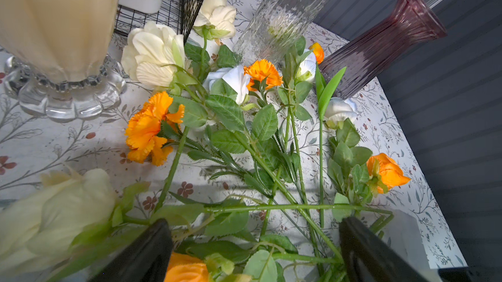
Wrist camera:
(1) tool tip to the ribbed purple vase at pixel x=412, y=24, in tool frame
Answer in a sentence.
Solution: The move that takes the tool tip to the ribbed purple vase at pixel x=412, y=24, in its own frame, is 24.3 cm right, 7.3 cm up and 26.2 cm forward.
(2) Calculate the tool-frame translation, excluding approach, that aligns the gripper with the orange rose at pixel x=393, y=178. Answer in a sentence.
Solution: In the end effector's frame, pointing the fingers straight at the orange rose at pixel x=393, y=178 calls for a shift of 24.6 cm right and 15.5 cm down.
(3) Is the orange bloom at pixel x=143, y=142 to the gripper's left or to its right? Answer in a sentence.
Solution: Measured against the claw, the orange bloom at pixel x=143, y=142 lies left.
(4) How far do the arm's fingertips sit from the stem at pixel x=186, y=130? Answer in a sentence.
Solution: The stem at pixel x=186, y=130 sits 14.7 cm from the gripper's fingertips.
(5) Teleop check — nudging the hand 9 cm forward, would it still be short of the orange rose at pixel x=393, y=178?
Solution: yep
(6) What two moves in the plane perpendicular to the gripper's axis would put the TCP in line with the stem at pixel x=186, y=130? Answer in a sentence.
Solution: The sideways and vertical offset from the gripper's axis to the stem at pixel x=186, y=130 is 7.5 cm left and 2.1 cm down.
